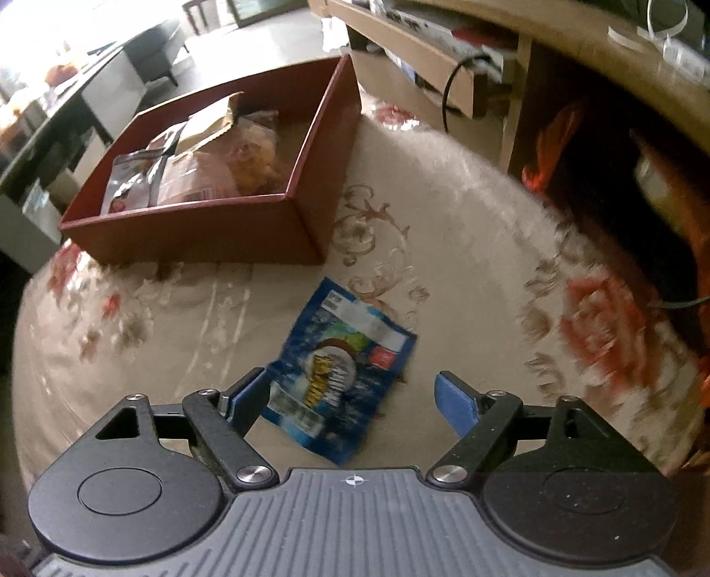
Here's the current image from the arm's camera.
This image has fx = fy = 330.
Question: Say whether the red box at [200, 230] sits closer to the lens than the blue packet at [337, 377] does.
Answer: no

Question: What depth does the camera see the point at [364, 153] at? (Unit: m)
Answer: ~0.262 m

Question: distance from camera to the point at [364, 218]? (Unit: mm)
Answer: ~232 mm

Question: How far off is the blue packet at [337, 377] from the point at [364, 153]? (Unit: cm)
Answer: ~18.8 cm

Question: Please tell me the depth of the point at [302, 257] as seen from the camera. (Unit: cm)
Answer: ~21.6 cm

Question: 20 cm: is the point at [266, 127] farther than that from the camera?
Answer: yes

